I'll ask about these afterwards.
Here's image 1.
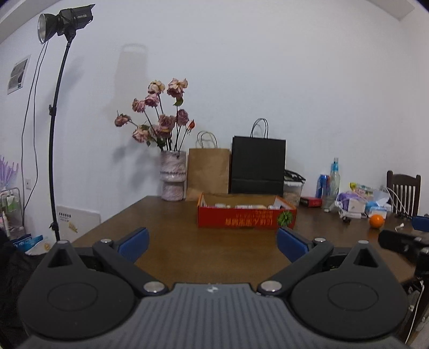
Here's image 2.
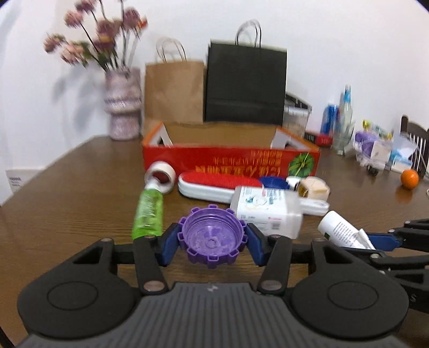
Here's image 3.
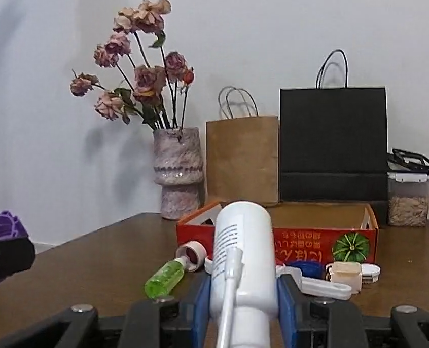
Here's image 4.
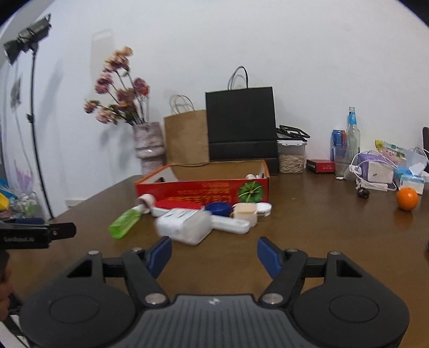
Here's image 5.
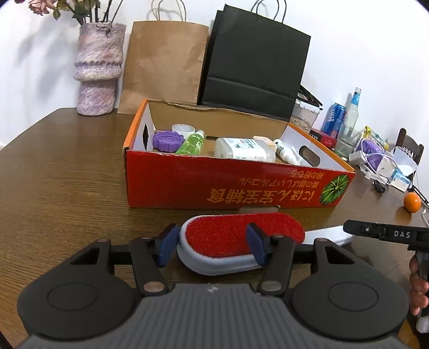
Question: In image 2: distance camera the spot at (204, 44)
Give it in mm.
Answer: Around 596 millimeters.

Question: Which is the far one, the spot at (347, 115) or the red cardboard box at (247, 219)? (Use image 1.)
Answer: The farther one is the spot at (347, 115).

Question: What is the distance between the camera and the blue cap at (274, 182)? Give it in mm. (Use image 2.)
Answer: 330 millimeters from the camera.

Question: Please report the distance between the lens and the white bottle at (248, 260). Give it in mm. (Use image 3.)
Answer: I'd estimate 137 millimeters.

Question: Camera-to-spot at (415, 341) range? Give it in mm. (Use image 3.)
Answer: Looks like 68 millimeters.

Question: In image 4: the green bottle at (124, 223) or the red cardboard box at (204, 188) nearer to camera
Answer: I'd say the green bottle.

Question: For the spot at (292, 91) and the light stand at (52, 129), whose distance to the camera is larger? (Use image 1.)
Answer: The spot at (292, 91) sits farther back.

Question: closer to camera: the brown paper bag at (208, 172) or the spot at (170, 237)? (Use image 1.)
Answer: The spot at (170, 237) is closer to the camera.

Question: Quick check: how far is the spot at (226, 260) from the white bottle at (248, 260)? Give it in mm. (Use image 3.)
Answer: About 8 millimeters.

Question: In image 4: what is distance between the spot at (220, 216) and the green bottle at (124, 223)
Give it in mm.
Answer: Estimated: 199 millimeters.

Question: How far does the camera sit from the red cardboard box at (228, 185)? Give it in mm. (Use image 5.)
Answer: Roughly 213 millimeters.

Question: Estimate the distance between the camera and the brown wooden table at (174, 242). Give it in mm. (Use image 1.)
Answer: That's 507 millimeters.

